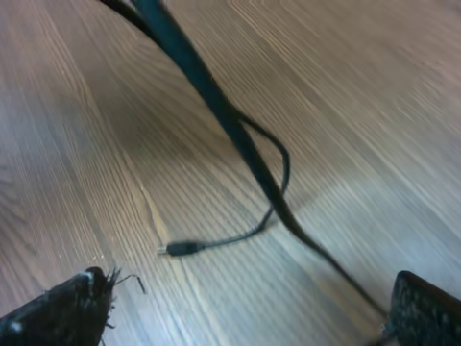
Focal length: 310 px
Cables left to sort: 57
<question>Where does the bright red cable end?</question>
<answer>The cable is black, not red.</answer>
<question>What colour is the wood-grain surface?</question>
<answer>The surface is greyish brown.</answer>
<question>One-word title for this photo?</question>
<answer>Cable</answer>
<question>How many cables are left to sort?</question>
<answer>57 cables</answer>
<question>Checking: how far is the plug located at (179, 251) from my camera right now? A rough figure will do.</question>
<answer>Approximately 330 mm.</answer>
